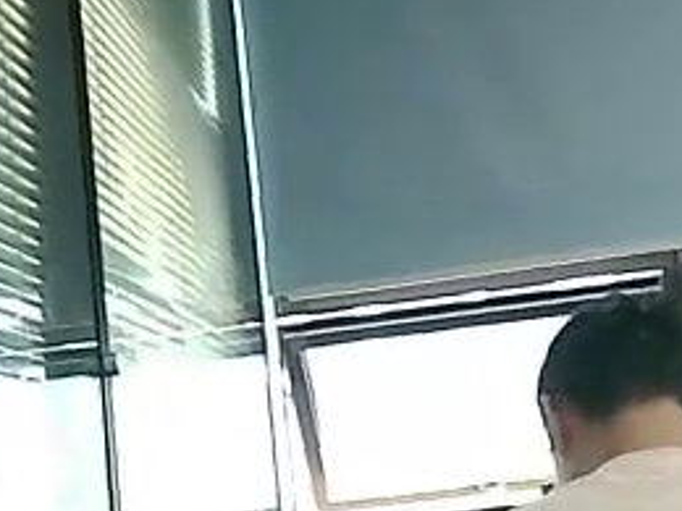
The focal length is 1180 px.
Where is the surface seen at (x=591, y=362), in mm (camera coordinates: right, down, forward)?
(235, 100, 1097)

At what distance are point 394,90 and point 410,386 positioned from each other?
59.7cm

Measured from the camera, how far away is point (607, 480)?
999 millimetres

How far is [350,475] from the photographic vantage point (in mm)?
2416

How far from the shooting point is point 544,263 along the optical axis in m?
2.305

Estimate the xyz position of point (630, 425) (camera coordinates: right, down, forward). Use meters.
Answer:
(0.266, 0.156, 1.066)

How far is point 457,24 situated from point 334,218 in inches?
17.89

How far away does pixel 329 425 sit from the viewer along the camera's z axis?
95.85 inches

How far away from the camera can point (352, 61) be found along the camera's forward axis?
2419 millimetres

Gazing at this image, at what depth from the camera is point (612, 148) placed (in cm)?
231.0

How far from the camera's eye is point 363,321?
2.396 meters

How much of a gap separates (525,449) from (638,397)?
1.327m

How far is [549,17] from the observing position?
2364 mm

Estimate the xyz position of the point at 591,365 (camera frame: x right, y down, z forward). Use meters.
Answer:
(0.235, 0.103, 1.097)

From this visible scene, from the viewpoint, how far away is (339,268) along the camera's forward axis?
2.363 m
